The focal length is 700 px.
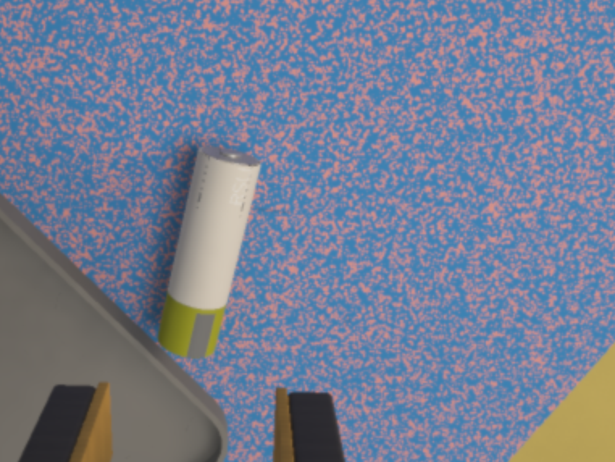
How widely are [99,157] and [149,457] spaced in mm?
120

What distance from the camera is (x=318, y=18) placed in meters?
0.23

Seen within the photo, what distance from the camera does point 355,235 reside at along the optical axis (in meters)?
0.25

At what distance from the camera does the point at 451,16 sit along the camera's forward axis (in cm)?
23.2

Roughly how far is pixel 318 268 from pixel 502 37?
99 millimetres

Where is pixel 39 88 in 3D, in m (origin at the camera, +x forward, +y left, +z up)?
(0.221, 0.088, 0.047)

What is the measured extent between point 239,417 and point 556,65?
170mm

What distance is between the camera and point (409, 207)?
0.25 m

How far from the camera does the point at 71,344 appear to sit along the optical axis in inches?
9.81

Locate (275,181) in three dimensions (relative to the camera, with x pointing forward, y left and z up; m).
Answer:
(0.242, 0.011, 0.017)

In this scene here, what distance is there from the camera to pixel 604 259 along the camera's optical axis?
0.882 ft

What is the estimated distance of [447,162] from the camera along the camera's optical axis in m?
0.25

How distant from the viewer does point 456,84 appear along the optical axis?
240mm
